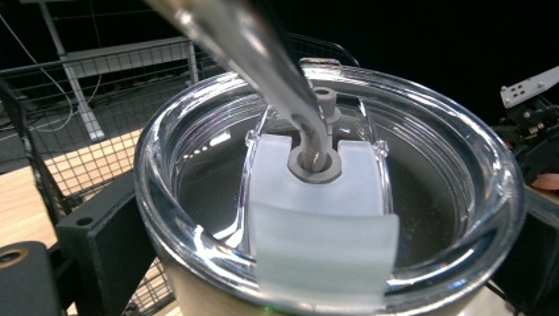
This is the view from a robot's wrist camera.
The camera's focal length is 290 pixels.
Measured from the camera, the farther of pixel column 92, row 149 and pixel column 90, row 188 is pixel column 92, row 149.
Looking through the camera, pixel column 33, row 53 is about 63.2 inches away.
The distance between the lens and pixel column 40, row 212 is 13.5 inches.
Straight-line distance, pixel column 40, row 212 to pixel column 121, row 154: 5.2 inches.
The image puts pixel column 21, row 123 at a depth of 10.6 inches.
